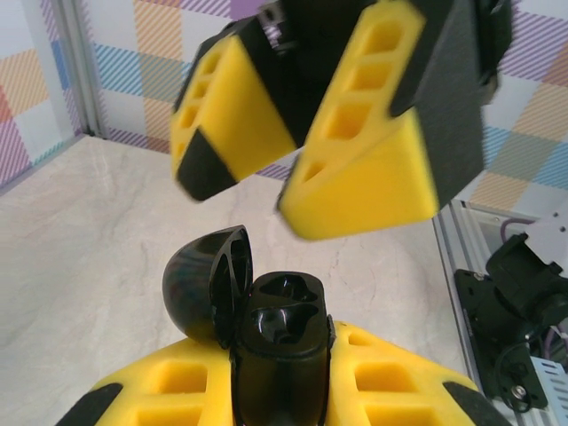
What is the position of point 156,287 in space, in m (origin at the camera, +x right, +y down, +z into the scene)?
(-0.159, 0.096, 0.452)

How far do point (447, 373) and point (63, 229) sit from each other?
1.848 ft

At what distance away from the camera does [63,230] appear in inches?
19.88

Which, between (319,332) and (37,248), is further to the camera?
(37,248)

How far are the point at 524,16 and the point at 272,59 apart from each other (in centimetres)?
57.0

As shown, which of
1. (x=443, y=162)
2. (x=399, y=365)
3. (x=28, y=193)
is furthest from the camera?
(x=28, y=193)

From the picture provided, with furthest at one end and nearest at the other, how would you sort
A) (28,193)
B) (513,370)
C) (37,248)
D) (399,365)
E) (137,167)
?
(137,167), (28,193), (37,248), (513,370), (399,365)

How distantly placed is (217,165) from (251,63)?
4.3cm

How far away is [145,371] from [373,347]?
4.5 cm

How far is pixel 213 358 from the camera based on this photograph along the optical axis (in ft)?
0.224

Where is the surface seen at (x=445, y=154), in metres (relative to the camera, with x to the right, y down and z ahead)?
(0.042, -0.015, 0.088)

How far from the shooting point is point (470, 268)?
566 mm

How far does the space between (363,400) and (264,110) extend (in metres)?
0.120

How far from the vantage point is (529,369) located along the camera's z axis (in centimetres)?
42.5

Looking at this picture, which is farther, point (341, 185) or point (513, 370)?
point (513, 370)

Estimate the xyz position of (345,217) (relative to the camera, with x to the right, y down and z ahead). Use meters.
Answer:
(0.017, 0.001, 0.089)

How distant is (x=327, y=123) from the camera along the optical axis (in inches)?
3.46

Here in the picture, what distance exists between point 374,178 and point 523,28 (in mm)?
626

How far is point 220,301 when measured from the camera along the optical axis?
0.074 metres

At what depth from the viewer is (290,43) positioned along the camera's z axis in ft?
0.485

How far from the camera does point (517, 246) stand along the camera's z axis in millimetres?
397

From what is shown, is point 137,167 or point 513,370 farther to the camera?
point 137,167

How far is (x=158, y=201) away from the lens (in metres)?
0.585
